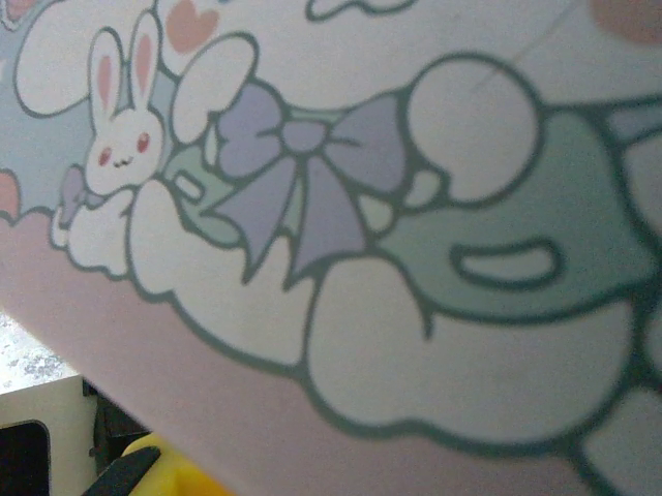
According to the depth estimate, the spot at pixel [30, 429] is 12 centimetres from the camera.
